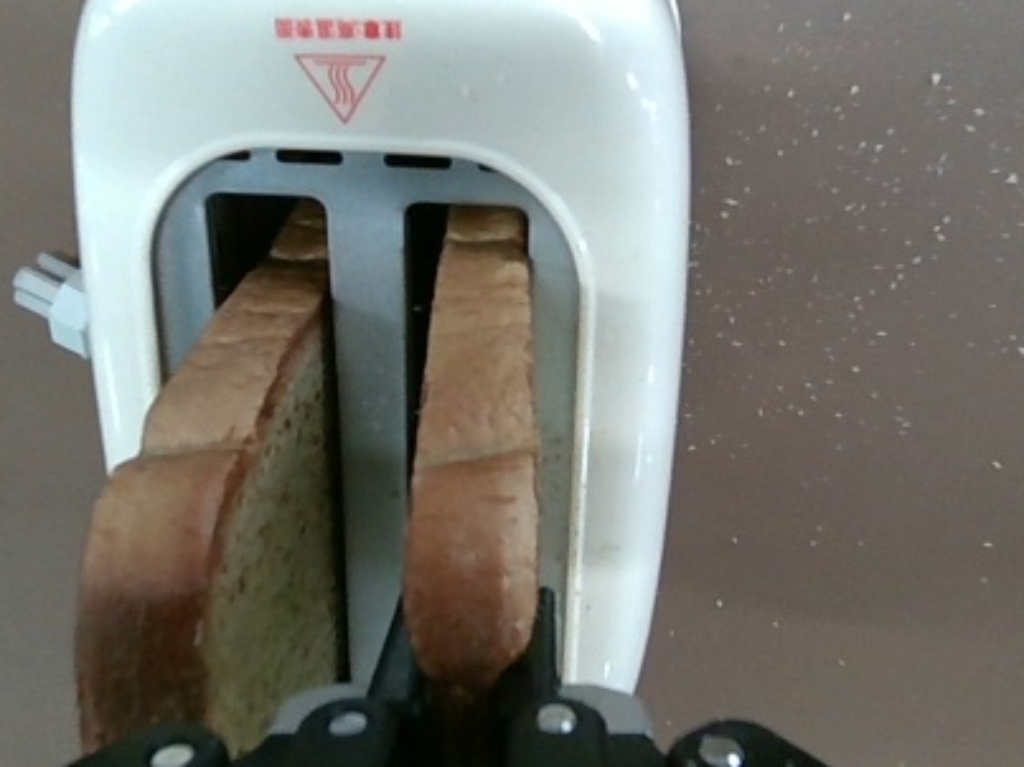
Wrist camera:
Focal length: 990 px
| the bread at (473, 509) width | 18 mm. |
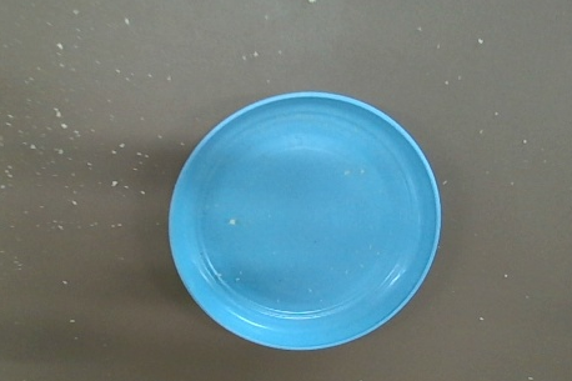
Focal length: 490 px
| the blue plate width | 198 mm. |
